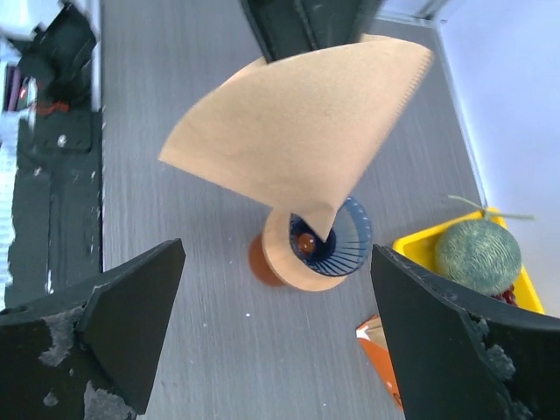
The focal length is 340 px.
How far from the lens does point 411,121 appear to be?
0.701m

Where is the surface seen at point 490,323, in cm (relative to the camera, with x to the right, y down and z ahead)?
(4.1, 2.2, 6.6)

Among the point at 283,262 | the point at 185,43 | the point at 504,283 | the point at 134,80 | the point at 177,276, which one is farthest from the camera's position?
the point at 185,43

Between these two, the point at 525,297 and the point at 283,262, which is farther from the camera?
the point at 525,297

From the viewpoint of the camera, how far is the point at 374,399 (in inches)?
20.59

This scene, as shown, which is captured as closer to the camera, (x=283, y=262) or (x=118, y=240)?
(x=283, y=262)

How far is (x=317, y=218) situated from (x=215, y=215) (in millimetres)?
349

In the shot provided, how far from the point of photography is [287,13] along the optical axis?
0.157m

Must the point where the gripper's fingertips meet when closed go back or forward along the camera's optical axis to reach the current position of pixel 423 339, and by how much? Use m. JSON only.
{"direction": "back", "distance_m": 0.053}

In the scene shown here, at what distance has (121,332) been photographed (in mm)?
94

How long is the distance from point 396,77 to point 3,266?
49.6 cm

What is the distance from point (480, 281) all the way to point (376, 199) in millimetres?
213

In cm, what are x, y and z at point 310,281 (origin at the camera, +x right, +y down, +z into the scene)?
(3.3, 8.2, 39.2)

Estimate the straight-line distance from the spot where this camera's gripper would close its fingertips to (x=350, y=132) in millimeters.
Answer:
65

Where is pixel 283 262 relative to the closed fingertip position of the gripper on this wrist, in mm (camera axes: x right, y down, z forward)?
(6, 41, 238)

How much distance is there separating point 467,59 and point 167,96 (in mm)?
648

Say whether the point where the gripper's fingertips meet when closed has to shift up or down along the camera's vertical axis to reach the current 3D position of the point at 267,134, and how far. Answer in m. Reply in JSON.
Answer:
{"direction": "up", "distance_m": 0.053}

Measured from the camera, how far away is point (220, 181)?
189 mm

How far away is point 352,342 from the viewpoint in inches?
21.12

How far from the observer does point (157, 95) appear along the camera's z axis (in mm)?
545

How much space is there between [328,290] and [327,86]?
0.443 metres

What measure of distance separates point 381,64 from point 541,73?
0.660m

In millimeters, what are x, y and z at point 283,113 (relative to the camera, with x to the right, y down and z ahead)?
(1, -43, 153)

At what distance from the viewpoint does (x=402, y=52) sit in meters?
0.147

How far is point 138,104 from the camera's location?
53.2 cm

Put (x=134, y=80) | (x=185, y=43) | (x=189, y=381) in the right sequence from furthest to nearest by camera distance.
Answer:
1. (x=185, y=43)
2. (x=134, y=80)
3. (x=189, y=381)
